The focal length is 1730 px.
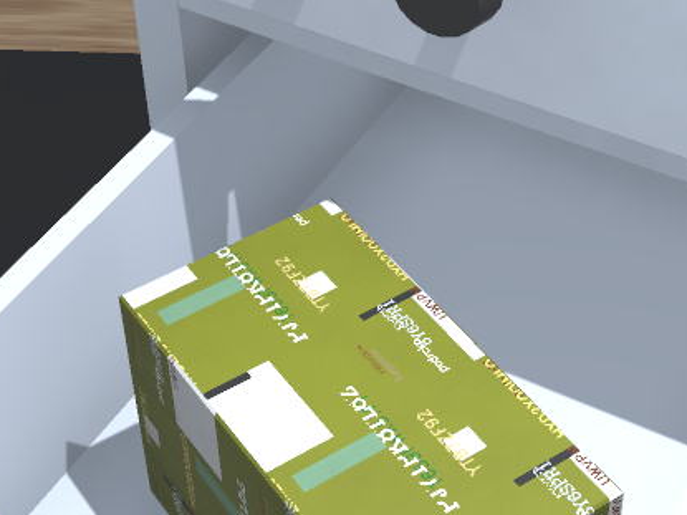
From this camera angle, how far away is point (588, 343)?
1.794 feet

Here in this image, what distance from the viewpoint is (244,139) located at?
1.780ft

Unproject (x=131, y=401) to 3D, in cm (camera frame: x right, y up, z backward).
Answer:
(-6.5, -4.4, -53.6)

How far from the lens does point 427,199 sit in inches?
23.50

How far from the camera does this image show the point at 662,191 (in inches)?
23.48

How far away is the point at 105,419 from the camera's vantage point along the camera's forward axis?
527 mm

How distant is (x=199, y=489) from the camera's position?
0.46 metres

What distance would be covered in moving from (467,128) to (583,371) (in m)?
0.12

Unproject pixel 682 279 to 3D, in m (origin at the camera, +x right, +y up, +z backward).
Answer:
(0.111, -0.007, -0.566)

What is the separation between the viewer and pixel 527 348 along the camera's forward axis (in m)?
0.55

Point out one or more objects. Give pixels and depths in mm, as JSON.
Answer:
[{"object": "box", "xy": [365, 464], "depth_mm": 411}]

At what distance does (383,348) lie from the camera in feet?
1.44
